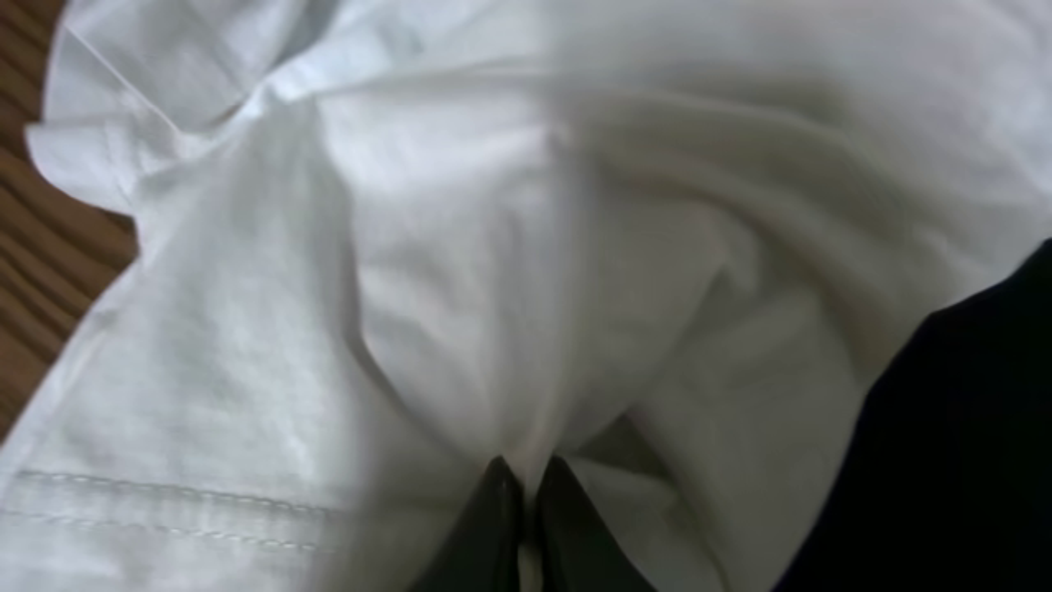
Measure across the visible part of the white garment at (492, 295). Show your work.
Real size ≈ 21.6 cm
Endpoints: (104, 295), (967, 295)
Size in the image = 967 - 104 = 863 px
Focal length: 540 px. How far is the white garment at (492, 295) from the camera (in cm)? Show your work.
Depth = focal length × real size / size in the image = 540 × 21.6 / 863 = 13.5 cm
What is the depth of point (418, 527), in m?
0.119
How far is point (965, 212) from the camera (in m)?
0.134
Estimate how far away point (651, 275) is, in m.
0.130
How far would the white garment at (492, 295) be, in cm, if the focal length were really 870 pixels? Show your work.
Depth = focal length × real size / size in the image = 870 × 21.6 / 863 = 21.8 cm
